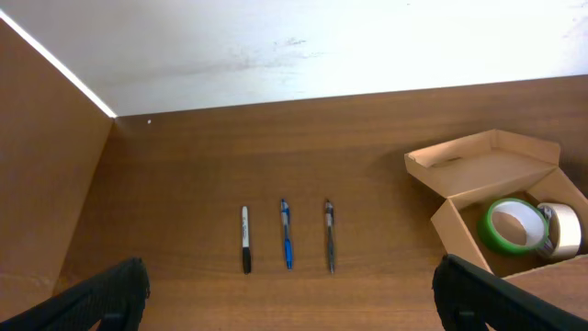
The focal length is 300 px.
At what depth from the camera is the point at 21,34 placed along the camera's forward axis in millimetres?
573

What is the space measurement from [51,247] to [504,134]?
93.8 centimetres

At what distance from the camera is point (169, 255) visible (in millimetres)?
601

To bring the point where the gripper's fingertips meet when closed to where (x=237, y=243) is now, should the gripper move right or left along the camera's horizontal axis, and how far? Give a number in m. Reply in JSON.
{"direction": "left", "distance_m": 0.114}

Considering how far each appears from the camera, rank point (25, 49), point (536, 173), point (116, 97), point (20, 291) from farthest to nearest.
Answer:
1. point (116, 97)
2. point (25, 49)
3. point (20, 291)
4. point (536, 173)

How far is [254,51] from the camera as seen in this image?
62.4 cm

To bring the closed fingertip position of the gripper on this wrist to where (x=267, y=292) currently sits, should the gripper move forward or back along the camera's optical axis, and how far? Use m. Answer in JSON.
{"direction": "forward", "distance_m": 0.449}

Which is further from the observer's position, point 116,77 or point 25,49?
point 116,77

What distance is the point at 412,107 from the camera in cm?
70.2

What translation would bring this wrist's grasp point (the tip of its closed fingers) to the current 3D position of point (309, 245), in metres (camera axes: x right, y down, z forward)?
(0.028, 0.119, 0.481)

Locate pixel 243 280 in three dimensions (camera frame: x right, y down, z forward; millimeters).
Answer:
(-96, 216, 559)

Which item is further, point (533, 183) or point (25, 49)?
point (25, 49)

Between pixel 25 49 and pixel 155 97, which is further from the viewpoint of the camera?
pixel 155 97

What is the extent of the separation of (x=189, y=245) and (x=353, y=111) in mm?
471

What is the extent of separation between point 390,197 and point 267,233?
256mm

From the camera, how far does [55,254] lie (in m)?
0.61

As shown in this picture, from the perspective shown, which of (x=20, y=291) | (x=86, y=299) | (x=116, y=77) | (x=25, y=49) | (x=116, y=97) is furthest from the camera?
(x=116, y=97)

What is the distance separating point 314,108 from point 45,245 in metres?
0.64

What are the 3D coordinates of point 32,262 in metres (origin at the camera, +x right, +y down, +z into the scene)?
(-0.500, 0.184, 0.562)

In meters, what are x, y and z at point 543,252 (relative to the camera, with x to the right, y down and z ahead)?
(0.405, 0.141, 0.482)

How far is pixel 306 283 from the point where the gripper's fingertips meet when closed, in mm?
484

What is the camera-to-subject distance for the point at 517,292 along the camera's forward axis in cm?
6.7

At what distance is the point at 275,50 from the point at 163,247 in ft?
1.54

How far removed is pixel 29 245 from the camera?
22.07 inches

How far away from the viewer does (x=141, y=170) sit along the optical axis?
2.333 feet

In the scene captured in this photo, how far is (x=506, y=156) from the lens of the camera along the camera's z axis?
1.861 feet

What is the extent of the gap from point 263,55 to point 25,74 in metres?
0.47
